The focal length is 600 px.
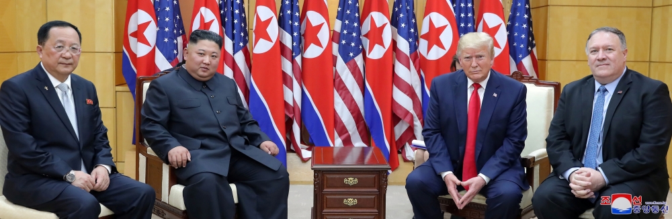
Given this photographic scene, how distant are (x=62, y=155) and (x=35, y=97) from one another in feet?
0.99

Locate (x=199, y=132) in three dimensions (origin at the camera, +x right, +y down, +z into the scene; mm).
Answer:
(-802, 136, 3492)

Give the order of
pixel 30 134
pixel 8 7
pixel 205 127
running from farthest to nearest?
pixel 8 7, pixel 205 127, pixel 30 134

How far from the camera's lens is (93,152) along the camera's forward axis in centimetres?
309

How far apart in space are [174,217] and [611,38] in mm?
2492

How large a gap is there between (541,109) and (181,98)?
2.26 meters

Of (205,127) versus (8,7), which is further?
(8,7)

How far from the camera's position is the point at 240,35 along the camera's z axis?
529cm

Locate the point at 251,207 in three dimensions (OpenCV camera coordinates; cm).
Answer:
(-48, 56, 340)

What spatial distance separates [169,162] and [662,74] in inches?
164

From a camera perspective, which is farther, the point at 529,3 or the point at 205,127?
the point at 529,3

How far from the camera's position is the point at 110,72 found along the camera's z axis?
5246 mm

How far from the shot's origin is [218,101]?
11.8 ft

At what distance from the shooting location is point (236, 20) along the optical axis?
5.29 meters

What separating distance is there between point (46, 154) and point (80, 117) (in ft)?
0.86

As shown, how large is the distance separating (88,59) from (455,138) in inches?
135

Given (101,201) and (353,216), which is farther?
(353,216)

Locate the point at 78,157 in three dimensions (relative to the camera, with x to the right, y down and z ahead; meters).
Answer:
(-1.29, 0.24, 2.97)

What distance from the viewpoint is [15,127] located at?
277 centimetres

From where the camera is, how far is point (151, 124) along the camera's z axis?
11.1ft

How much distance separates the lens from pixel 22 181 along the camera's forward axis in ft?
9.18

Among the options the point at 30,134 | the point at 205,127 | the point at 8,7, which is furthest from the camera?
the point at 8,7

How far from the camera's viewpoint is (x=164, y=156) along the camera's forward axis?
10.8 feet
